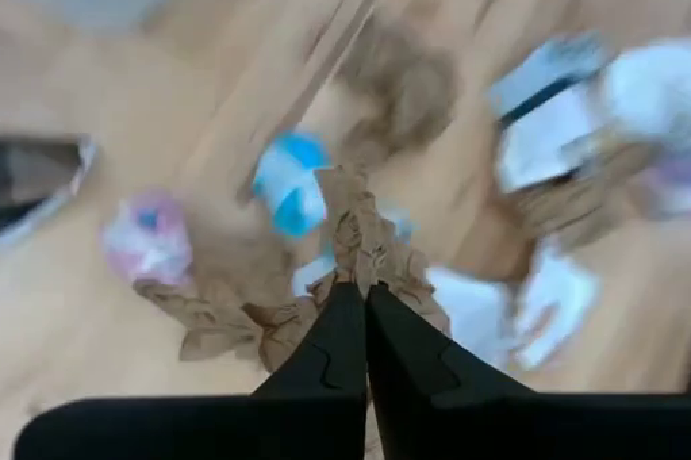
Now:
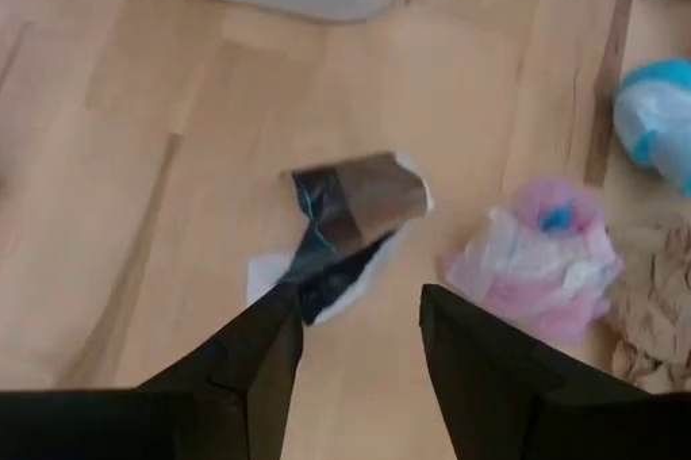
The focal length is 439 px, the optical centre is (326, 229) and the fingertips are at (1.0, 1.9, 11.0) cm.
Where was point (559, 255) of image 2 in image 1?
[143, 243]
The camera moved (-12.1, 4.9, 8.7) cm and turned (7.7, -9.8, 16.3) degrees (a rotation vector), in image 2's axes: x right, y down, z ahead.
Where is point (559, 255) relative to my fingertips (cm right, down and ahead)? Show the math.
Same point in image 1: (143, 243)
Lens distortion: small
Corrected for the turn = (143, 243) rotated by (-7.7, 9.8, -16.3) degrees = (241, 339)
Shift in x = 241 − 559 = -318 px
Pixels from centre = 241 − 326 = -85 px
Depth = (focal length × move right − pixels from centre × move ahead) ÷ shift = (439 × (-12.1) − (-85) × 8.7) ÷ (-318) = (-5311.9 − (-739.5)) ÷ (-318) = -4572.4 ÷ (-318) = 14.4 cm
Right of the camera = (x − centre x) × depth ÷ focal length = (559 − 326) × 14.4 ÷ 439 = 7.6 cm
Down from the camera = (y − centre y) × depth ÷ focal length = (255 − 229) × 14.4 ÷ 439 = 0.9 cm
From the fingertips = (right, down, depth) − fingertips = (7.6, 0.9, 14.4) − (1.0, 1.9, 11.0) = (6.6, -1.0, 3.4) cm
Would the fingertips close on that exact spot? no
